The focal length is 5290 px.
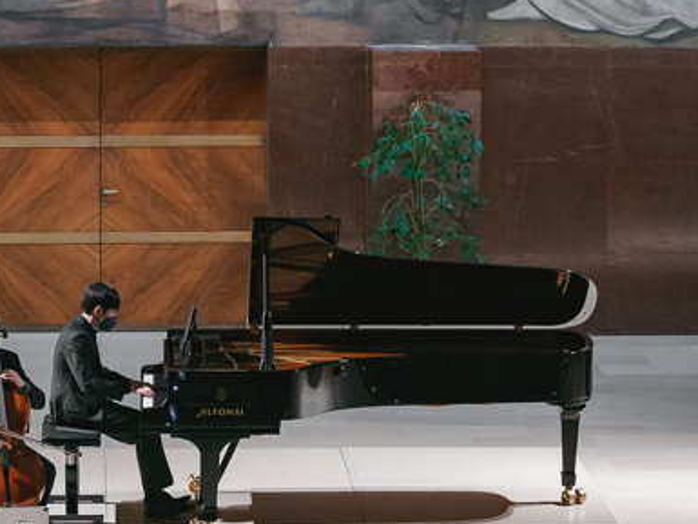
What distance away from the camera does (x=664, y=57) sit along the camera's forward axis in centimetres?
3454

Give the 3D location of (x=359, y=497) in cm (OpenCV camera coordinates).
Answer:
(5, 103, 2324)

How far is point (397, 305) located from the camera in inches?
919

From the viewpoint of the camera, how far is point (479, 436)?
90.4 feet

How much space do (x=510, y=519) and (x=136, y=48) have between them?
12.7 metres

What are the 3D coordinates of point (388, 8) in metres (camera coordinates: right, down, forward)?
(0.26, -1.64, 34.31)

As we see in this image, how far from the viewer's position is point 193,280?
35620 mm

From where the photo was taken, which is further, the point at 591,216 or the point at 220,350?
the point at 591,216

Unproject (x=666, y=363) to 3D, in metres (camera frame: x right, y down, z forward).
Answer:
(1.96, 0.63, 32.86)

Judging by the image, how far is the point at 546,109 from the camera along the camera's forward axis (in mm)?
34590

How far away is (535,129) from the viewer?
113 feet

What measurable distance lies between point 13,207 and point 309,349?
1257 cm

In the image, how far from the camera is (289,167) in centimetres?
3479

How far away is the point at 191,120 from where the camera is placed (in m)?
35.4

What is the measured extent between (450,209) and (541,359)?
1167 cm

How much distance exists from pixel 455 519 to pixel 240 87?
12893 mm

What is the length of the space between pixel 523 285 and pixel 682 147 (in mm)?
11433

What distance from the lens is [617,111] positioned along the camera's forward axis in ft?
114

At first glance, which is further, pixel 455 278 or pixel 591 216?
pixel 591 216

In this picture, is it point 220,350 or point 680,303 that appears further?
point 680,303

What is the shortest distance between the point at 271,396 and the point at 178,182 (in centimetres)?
1410
